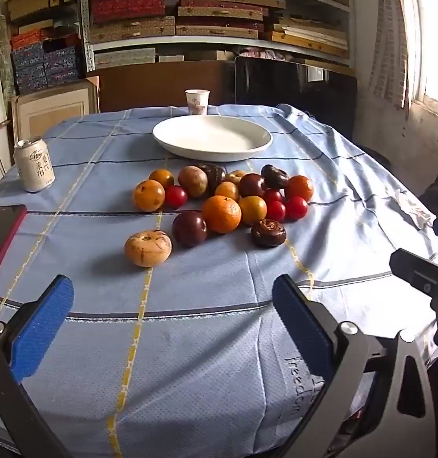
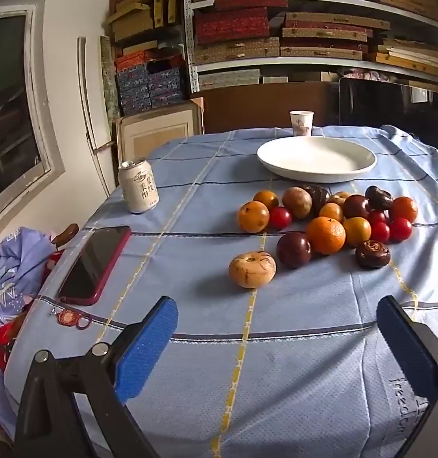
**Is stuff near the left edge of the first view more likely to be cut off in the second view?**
no

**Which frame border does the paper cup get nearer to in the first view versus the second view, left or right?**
left

